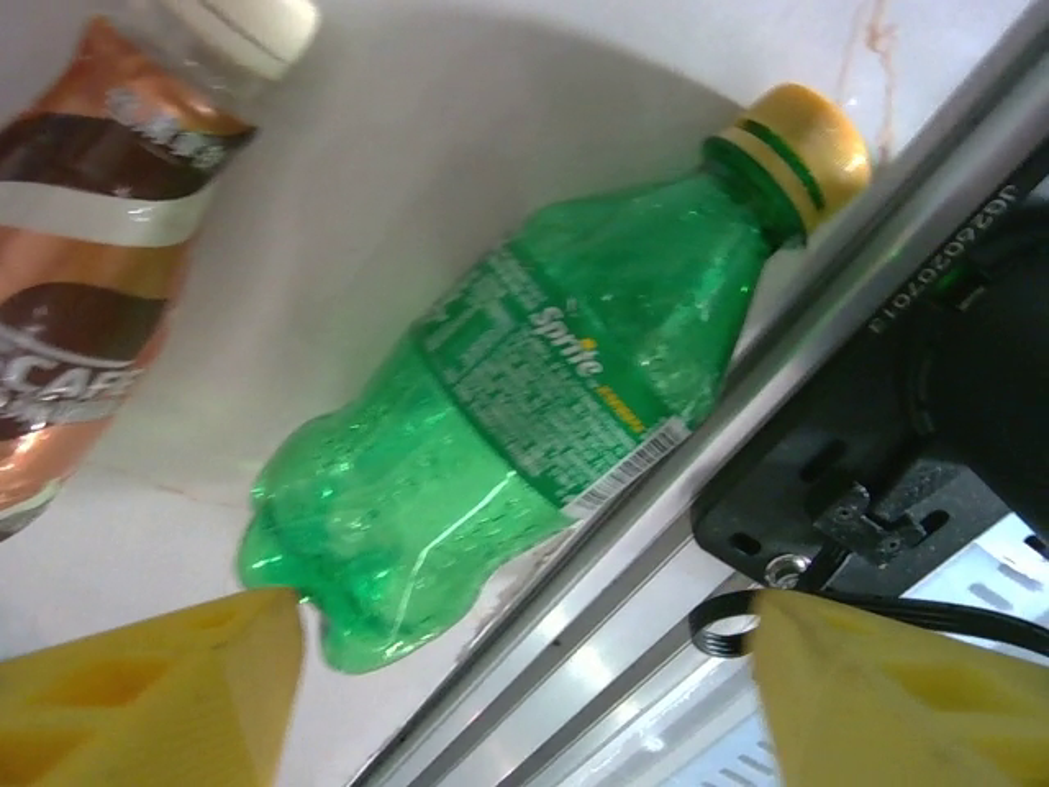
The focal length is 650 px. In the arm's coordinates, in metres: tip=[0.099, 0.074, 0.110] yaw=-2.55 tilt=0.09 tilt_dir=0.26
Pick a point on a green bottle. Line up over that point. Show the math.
Green bottle: pixel (541, 427)
Where the gripper would land: (546, 482)
Gap right in the image ≈ -0.001 m
Gap up in the image ≈ 0.011 m
Image right, in the arm's axes = (cos(yaw), sin(yaw)) = (cos(-2.55), sin(-2.55)) = (-0.830, -0.558)
Image up, in the arm's axes = (-sin(yaw), cos(yaw)) = (0.558, -0.830)
Move = gap right × image right + gap up × image up = -0.001 × (-0.830, -0.558) + 0.011 × (0.558, -0.830) = (0.007, -0.009) m
Goal = tip + move = (0.099, 0.074) + (0.007, -0.009) = (0.106, 0.065) m
Length of the move = √(0.007² + (-0.009)²) = 0.011 m
Lined up before moving (within 0.02 m)? 0.011 < 0.02, so yes
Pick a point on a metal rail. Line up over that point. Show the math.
Metal rail: pixel (853, 287)
Where the gripper would land: (546, 482)
Gap right in the image ≈ 0.078 m
Gap up in the image ≈ 0.022 m
Image right, in the arm's axes = (cos(yaw), sin(yaw)) = (cos(-2.55), sin(-2.55)) = (-0.830, -0.558)
Image up, in the arm's axes = (-sin(yaw), cos(yaw)) = (0.558, -0.830)
Move = gap right × image right + gap up × image up = 0.078 × (-0.830, -0.558) + 0.022 × (0.558, -0.830) = (-0.052, -0.062) m
Goal = tip + move = (0.099, 0.074) + (-0.052, -0.062) = (0.047, 0.012) m
Length of the move = √((-0.052)² + (-0.062)²) = 0.081 m
Lined up before moving (within 0.02 m)? 0.081 ≥ 0.02, so no
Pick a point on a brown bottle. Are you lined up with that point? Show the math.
Brown bottle: pixel (90, 246)
Where the gripper would land: (546, 482)
Gap right in the image ≈ -0.096 m
Gap up in the image ≈ 0.042 m
Image right, in the arm's axes = (cos(yaw), sin(yaw)) = (cos(-2.55), sin(-2.55)) = (-0.830, -0.558)
Image up, in the arm's axes = (-sin(yaw), cos(yaw)) = (0.558, -0.830)
Move = gap right × image right + gap up × image up = -0.096 × (-0.830, -0.558) + 0.042 × (0.558, -0.830) = (0.103, 0.019) m
Goal = tip + move = (0.099, 0.074) + (0.103, 0.019) = (0.202, 0.093) m
Length of the move = √(0.103² + 0.019²) = 0.105 m
Lined up (within 0.02 m)? 0.105 ≥ 0.02, so no
